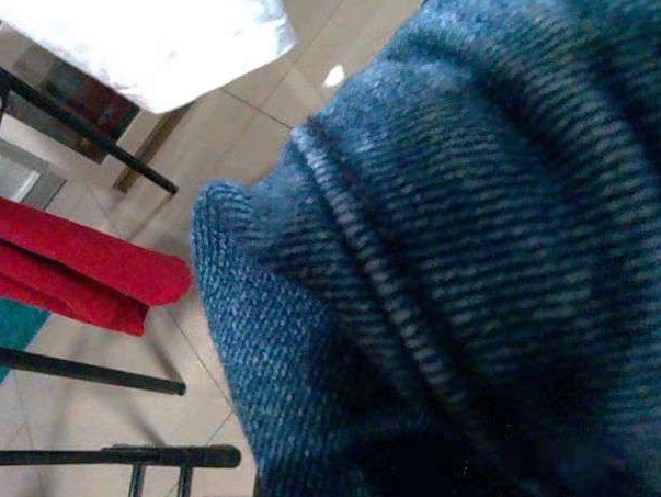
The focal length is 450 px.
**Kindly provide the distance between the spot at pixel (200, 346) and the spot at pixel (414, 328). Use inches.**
Roughly 37 inches

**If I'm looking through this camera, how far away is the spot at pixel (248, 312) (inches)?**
Roughly 3 inches

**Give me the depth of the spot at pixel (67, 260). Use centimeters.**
Roughly 36 centimeters

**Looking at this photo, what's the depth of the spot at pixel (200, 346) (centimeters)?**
Roughly 95 centimeters

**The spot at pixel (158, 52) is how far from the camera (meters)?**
Roughly 0.23 meters

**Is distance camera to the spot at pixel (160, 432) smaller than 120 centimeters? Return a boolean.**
True

